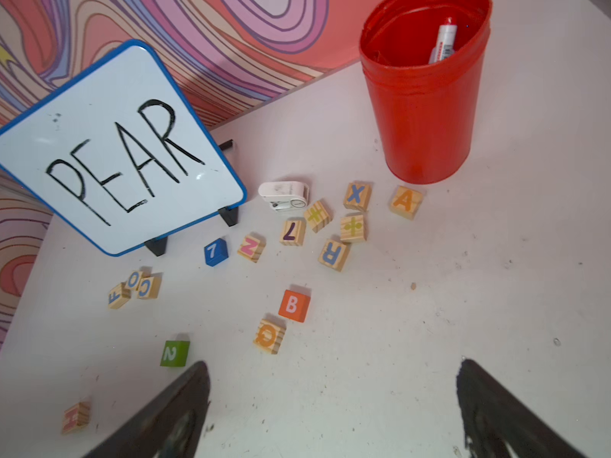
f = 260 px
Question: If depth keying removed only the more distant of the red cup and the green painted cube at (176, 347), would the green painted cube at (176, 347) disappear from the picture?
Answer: yes

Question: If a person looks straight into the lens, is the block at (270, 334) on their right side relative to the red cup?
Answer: yes

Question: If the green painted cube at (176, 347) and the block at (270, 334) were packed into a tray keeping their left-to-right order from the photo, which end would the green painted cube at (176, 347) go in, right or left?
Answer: left

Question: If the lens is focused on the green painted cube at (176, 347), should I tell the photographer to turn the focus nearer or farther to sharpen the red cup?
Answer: nearer

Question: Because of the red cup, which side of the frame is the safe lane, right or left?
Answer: left

